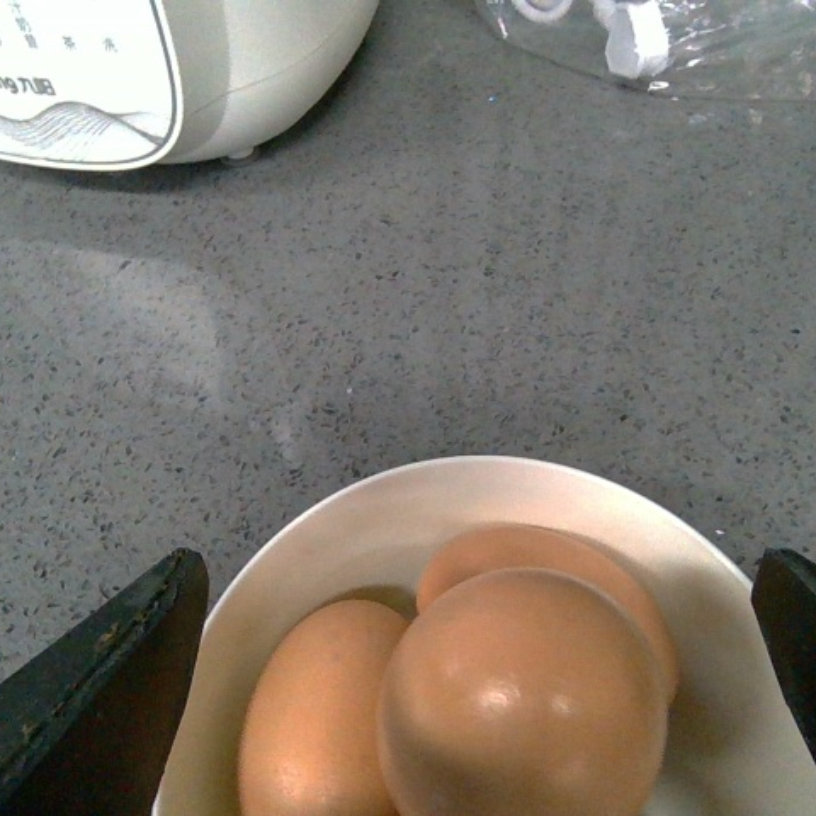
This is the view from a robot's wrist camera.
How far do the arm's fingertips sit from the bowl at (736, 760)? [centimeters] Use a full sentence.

The separation between the fingertips and the bowl at (736, 760) measures 7.3 centimeters.

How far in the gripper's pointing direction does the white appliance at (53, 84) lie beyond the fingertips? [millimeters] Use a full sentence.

The axial distance from the jaws to the white appliance at (53, 84) is 190 millimeters.

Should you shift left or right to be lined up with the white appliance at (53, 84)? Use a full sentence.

Compared with the jaws, the white appliance at (53, 84) is off to the left.

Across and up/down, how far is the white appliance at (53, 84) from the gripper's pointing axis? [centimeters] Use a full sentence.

The sideways and vertical offset from the gripper's axis to the white appliance at (53, 84) is 13.7 centimeters to the left and 5.3 centimeters up.

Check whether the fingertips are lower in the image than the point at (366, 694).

No.

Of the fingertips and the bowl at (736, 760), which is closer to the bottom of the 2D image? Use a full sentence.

The bowl at (736, 760) is nearer the bottom of the 2D image than the fingertips.

